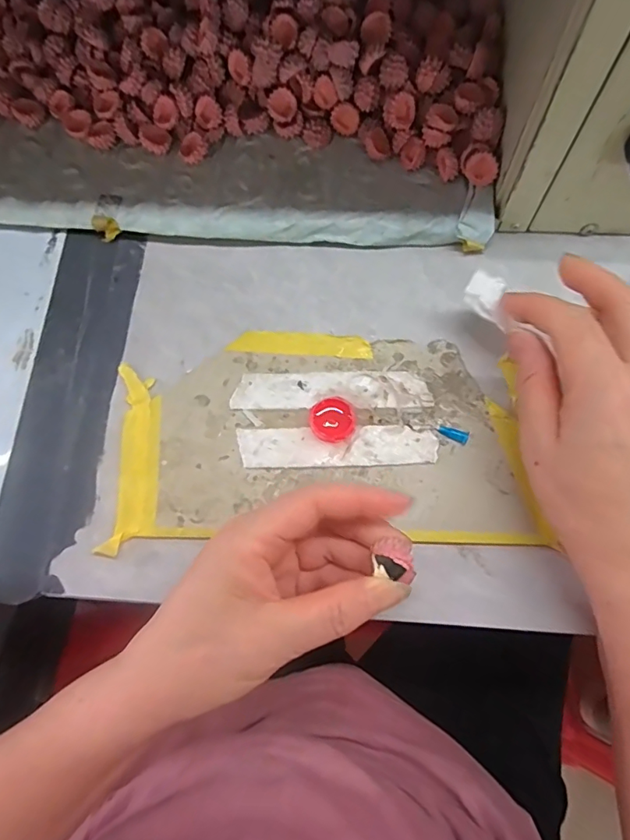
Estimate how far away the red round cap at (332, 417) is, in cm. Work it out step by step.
Opposite edges: (308, 420), (356, 420)
Actual size ≈ 2.8 cm
Size in pixels = 356 - 308 = 48 px
Focal length ≈ 490 px
Depth = focal length * actual size / size in pixels = 490 * 2.8 / 48 = 28.6 cm
